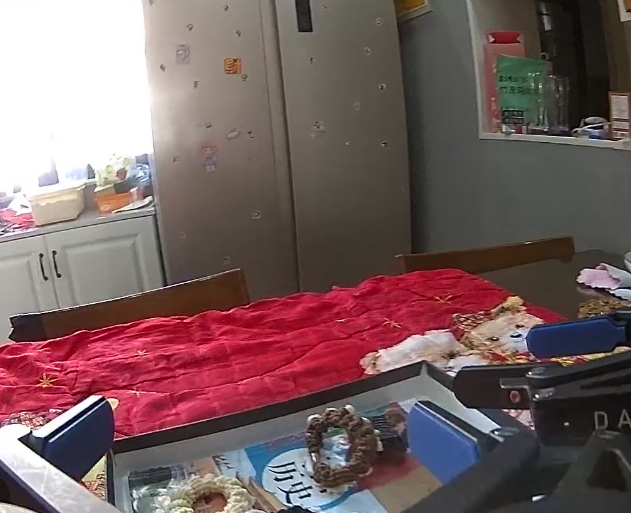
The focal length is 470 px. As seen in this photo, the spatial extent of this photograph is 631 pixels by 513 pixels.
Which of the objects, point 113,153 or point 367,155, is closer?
point 367,155

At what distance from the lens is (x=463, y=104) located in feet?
4.833

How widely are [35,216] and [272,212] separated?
39.85 inches

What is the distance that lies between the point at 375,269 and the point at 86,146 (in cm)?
145.3

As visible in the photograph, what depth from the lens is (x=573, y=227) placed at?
111.8 centimetres

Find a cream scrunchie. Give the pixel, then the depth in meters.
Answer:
(207, 502), 0.317 meters

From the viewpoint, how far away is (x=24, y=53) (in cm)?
179.7

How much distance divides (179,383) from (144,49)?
46.60 inches

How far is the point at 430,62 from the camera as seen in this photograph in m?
1.581

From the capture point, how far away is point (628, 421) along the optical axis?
109 millimetres

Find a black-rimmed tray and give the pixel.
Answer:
(270, 414)

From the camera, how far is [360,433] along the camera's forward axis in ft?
1.114

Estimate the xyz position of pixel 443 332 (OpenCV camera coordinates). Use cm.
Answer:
(17.2, 9.8, 60.1)

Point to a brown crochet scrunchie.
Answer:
(343, 445)

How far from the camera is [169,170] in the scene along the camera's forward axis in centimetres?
141.2

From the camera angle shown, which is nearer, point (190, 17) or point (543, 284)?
point (543, 284)

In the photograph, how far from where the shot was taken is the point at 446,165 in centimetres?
160.8

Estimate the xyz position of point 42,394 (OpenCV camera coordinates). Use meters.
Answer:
(-0.324, 0.163, 0.470)

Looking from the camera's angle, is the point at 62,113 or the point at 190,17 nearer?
the point at 190,17

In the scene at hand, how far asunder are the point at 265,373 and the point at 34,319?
49.0cm
